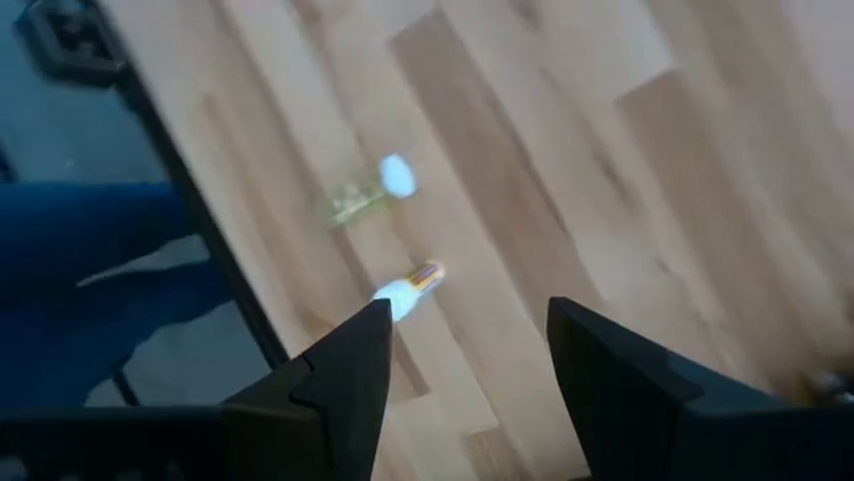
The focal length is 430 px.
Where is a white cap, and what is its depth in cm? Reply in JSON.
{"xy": [395, 171], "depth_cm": 26.8}
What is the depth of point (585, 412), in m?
0.09
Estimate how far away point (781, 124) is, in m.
0.22
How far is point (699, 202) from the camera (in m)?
0.24
